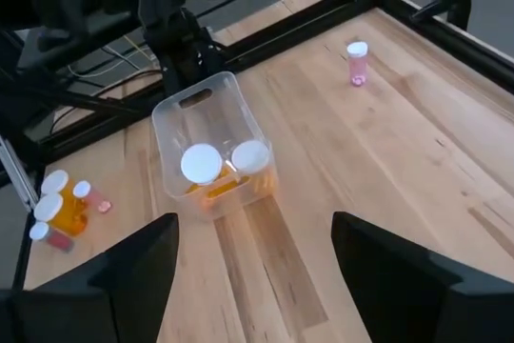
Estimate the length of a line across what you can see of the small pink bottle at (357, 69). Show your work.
True size ≈ 6.5 cm
Edges: (357, 41), (357, 86)
Apparent size = 86 - 41 = 45 px
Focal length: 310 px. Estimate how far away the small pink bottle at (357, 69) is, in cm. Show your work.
Distance from the camera = focal length * true size / apparent size = 310 * 6.5 / 45 = 44.8 cm
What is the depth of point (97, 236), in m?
0.475
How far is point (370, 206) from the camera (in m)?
0.360
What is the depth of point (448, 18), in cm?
47.9
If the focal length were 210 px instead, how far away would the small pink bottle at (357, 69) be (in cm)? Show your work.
Distance from the camera = focal length * true size / apparent size = 210 * 6.5 / 45 = 30.3 cm
